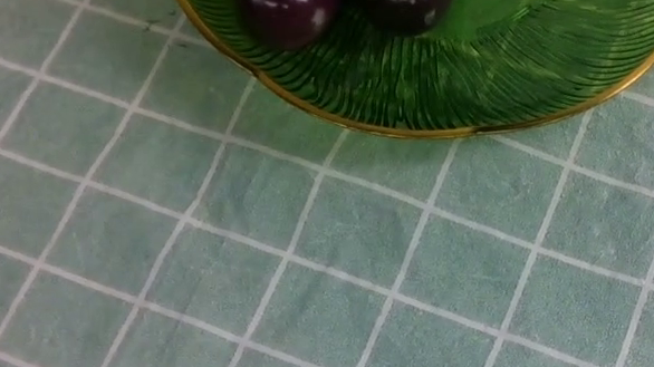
Q1. Along the viewing direction, how far away is the surface at (259, 254)? Give it in centimetres. Just the number.
A1. 43.1

Q2. How far off is the surface at (638, 6) from whoever took this picture? Give it in centimetres. Just the number.
A2. 44.5

Q3. Report the depth value at the surface at (612, 223). Give it in centimetres. Just the number.
A3. 40.7

Q4. Looking at this photo, what's the depth of the surface at (445, 60)? Give it in centimetres. Just the number.
A4. 45.5

